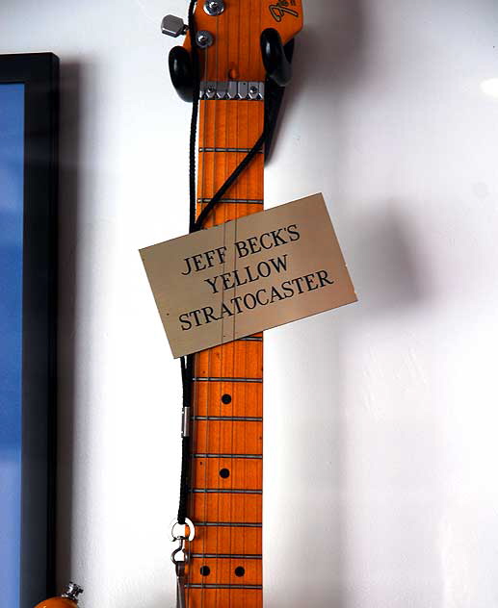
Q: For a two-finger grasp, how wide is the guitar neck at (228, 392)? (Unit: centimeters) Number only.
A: 4.3
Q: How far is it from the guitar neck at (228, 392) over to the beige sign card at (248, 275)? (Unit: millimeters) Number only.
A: 79
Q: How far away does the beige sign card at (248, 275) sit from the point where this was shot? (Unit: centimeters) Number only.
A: 71.0
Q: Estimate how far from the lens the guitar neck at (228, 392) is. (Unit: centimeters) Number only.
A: 71.0
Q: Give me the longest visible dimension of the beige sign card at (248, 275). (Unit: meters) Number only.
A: 0.126
